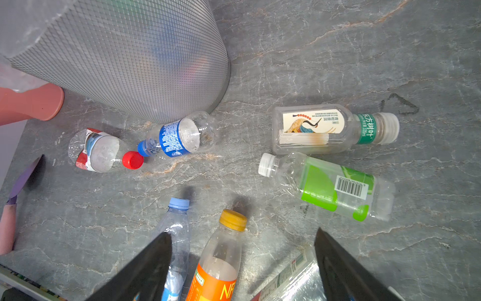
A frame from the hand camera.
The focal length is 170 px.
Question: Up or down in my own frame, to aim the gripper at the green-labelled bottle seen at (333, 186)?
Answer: Down.

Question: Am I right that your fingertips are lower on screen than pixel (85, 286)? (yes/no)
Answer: No.

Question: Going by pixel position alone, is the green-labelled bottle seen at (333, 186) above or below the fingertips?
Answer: Above.

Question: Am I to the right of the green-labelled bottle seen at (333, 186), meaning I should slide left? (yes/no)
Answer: No.

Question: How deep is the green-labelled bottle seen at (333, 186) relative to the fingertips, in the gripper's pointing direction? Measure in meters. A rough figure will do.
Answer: 0.10 m.

